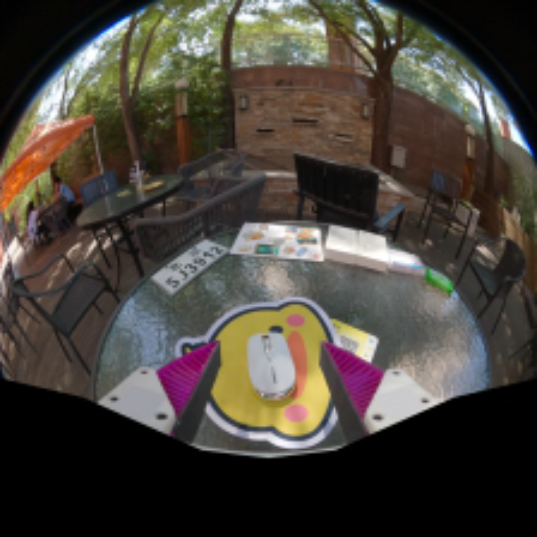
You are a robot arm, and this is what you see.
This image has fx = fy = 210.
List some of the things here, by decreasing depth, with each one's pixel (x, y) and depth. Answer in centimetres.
1. black metal chair: [219, 164], 235.1 cm
2. dark wicker bench: [341, 192], 90.2 cm
3. round glass patio table: [118, 204], 88.4 cm
4. dark wicker bench: [171, 221], 68.7 cm
5. white open book: [346, 245], 45.1 cm
6. green plastic object: [435, 279], 37.3 cm
7. yellow card: [356, 341], 29.0 cm
8. round glass patio table: [430, 334], 28.1 cm
9. white computer mouse: [272, 365], 23.6 cm
10. yellow cartoon mouse pad: [305, 418], 20.2 cm

